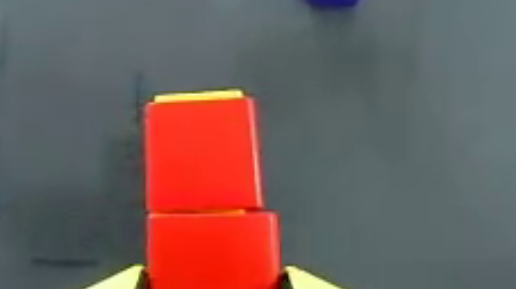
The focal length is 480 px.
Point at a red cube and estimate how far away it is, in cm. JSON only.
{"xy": [214, 265], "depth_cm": 10.2}
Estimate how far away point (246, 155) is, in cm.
12.5
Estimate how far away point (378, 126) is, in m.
0.25
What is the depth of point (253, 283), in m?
0.10
